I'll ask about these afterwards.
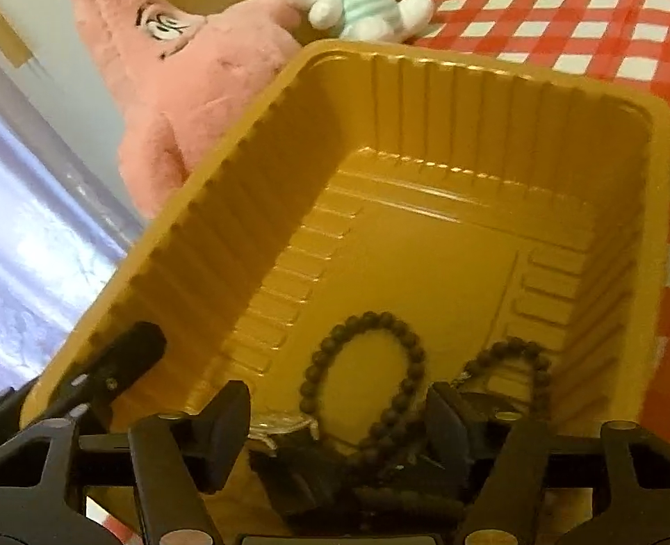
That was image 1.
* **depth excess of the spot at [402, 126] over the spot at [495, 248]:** 4 centimeters
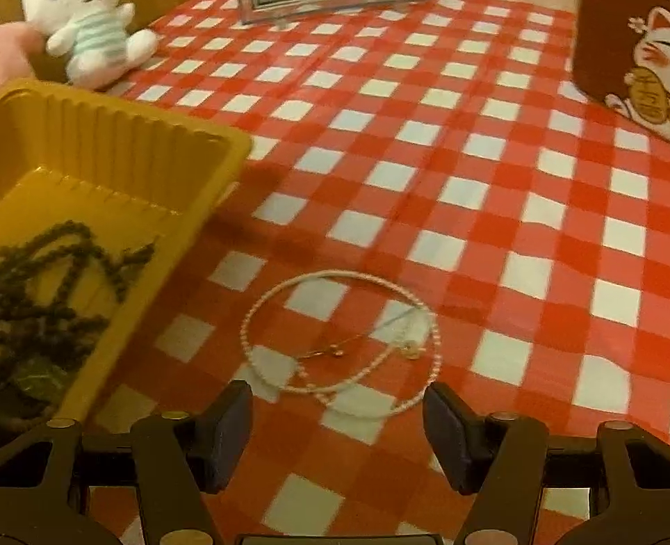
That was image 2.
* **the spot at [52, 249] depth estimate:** 30 centimeters
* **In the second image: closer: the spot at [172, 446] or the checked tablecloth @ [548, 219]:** the spot at [172, 446]
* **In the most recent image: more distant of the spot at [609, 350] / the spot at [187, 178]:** the spot at [187, 178]
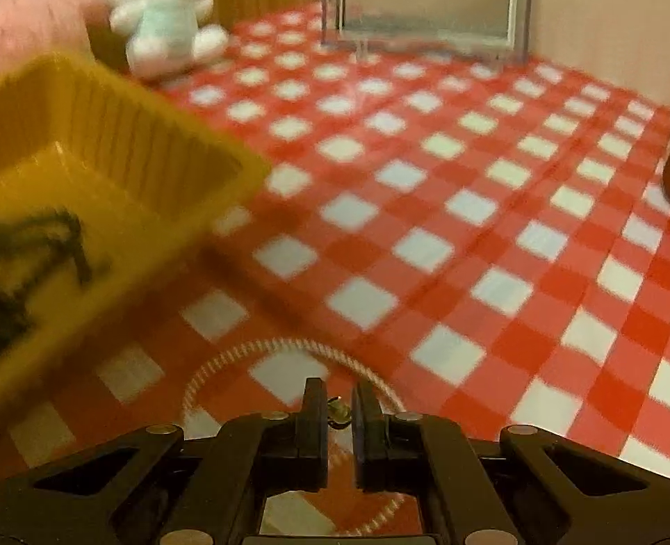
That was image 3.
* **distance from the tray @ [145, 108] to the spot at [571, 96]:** 39 centimeters
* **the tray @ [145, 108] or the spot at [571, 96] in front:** the tray @ [145, 108]
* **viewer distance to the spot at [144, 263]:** 21 centimeters
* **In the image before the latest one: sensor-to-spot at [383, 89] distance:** 42 centimeters
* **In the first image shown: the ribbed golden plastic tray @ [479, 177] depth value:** 29 centimeters
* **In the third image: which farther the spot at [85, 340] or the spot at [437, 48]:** the spot at [437, 48]
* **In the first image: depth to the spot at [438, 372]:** 23 centimeters
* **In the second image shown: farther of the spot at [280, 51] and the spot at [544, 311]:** the spot at [280, 51]
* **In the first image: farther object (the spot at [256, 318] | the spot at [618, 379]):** the spot at [256, 318]
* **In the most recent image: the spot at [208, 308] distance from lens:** 26 centimeters
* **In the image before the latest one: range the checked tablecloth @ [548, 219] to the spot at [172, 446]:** 28 centimeters
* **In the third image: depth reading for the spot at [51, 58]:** 30 centimeters
